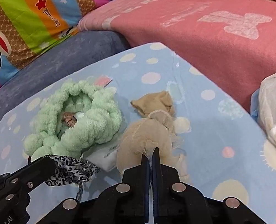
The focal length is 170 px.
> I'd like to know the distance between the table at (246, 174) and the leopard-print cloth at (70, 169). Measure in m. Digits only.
0.221
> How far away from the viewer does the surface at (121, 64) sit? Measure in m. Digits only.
0.477
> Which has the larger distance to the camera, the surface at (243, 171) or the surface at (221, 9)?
surface at (221, 9)
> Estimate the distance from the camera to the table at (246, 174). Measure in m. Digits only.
0.188
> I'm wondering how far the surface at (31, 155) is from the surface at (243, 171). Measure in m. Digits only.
0.320
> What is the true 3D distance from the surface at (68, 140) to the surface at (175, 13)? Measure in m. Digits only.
0.606
